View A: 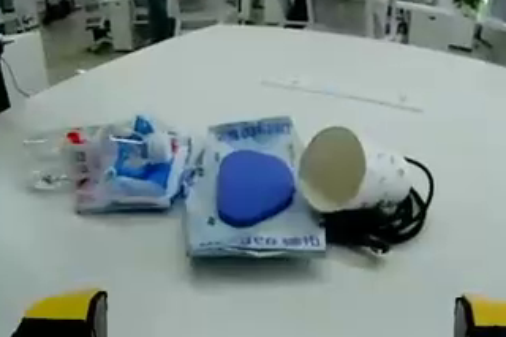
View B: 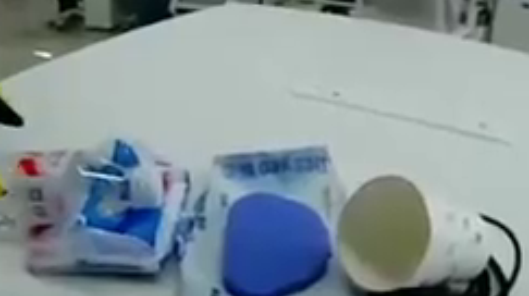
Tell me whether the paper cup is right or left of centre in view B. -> right
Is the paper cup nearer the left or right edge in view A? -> right
